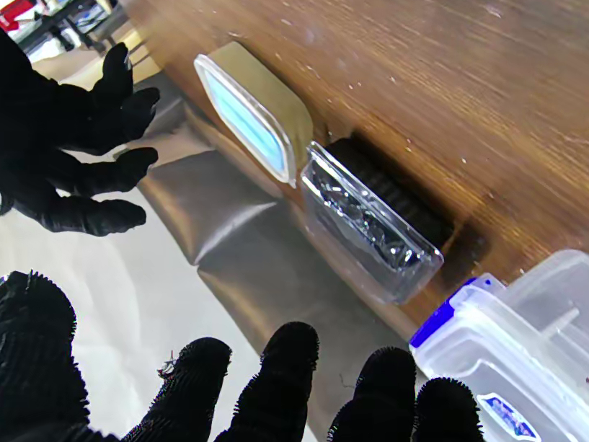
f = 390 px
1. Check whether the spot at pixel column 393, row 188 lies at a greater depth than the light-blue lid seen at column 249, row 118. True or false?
false
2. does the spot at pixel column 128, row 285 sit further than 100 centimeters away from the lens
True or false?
false
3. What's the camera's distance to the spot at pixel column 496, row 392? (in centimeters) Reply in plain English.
Relative to the camera, the spot at pixel column 496, row 392 sits at a depth of 26.2 centimeters.
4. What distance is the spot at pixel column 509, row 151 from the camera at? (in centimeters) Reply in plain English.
Measured from the camera, the spot at pixel column 509, row 151 is 24.0 centimeters away.
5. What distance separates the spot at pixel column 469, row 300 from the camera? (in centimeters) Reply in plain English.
The spot at pixel column 469, row 300 appears at a camera distance of 23.6 centimeters.
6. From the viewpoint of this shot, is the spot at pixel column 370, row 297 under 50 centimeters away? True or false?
false
